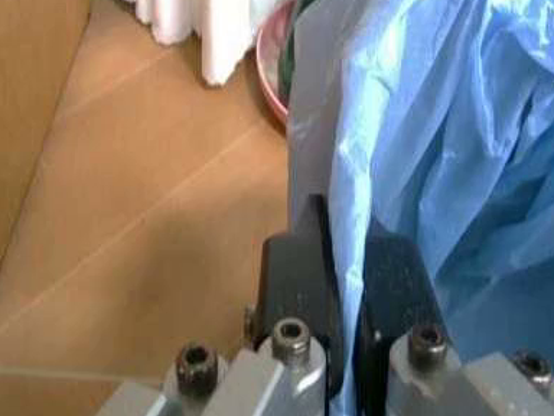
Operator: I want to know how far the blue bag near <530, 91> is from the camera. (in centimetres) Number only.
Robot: 16.4
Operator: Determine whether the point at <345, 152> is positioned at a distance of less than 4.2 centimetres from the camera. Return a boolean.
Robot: False
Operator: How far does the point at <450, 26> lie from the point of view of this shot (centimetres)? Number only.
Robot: 14.2
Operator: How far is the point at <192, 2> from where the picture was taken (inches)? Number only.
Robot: 22.2
